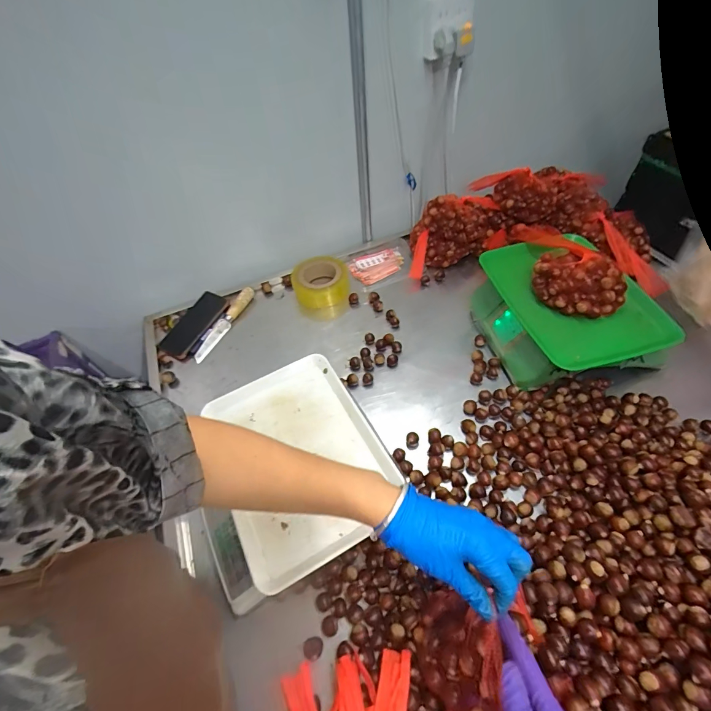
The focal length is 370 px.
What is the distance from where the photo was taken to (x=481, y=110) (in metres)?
0.826

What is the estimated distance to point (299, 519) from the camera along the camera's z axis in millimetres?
467

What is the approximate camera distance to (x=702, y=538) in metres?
0.439

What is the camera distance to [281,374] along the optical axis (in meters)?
0.591

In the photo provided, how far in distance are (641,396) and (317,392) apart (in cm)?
53.3

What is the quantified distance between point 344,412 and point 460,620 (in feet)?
0.930

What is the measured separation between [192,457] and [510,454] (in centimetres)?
46.1

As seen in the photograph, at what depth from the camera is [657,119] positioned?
989 mm

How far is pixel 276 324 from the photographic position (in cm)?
78.9

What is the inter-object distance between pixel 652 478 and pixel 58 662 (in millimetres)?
629

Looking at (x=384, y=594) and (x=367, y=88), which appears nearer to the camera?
(x=384, y=594)

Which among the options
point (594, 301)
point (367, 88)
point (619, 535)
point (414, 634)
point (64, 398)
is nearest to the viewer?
point (64, 398)

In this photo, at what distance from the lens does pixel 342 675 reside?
415mm

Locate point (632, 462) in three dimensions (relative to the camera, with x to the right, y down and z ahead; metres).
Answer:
(0.387, 0.149, 0.515)

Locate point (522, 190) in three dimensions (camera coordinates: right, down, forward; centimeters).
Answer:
(35.7, -35.5, 79.2)

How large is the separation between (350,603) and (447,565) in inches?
8.20

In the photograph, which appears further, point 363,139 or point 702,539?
point 363,139

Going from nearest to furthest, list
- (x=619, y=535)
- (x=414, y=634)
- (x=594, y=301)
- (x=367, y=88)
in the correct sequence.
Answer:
(x=414, y=634)
(x=619, y=535)
(x=594, y=301)
(x=367, y=88)

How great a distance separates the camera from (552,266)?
0.622 meters

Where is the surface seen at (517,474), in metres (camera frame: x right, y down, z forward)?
(0.241, 0.178, 0.550)

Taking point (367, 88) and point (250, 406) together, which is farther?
point (367, 88)

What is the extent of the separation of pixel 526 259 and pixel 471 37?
0.397 meters

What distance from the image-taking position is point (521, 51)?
721 millimetres
